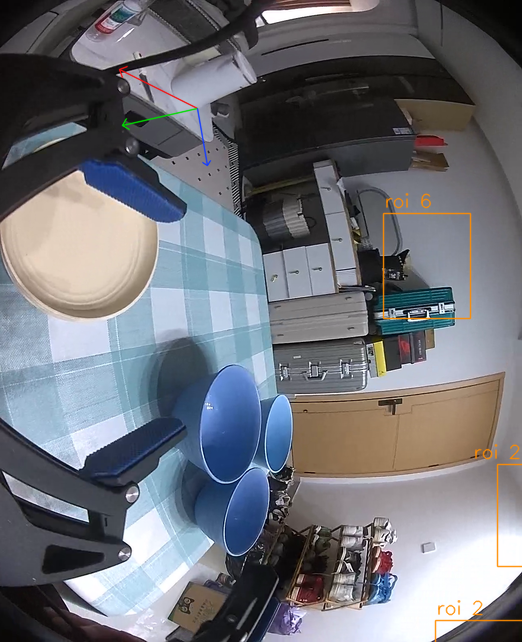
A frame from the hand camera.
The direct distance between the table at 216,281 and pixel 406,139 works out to 1.8 m.
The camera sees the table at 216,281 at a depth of 0.5 m.
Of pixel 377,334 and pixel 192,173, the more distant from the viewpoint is pixel 377,334.
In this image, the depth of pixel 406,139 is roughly 1.2 m.
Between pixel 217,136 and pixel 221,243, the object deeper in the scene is pixel 217,136.
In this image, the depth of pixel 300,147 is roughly 1.5 m.
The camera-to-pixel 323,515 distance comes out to 1.6 m.
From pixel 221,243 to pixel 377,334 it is 1.4 m.
